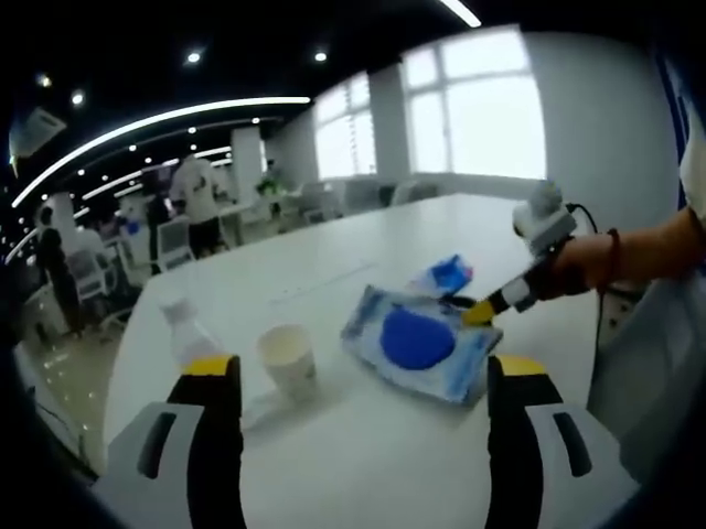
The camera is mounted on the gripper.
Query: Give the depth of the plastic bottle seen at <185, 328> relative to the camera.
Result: around 15.6 centimeters
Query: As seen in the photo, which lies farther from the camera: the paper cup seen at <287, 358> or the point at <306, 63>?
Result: the point at <306, 63>
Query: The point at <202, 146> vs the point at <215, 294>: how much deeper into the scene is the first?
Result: around 402.0 centimeters
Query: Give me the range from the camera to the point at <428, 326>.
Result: around 28.9 centimeters
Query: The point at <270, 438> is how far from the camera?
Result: around 19.0 centimeters
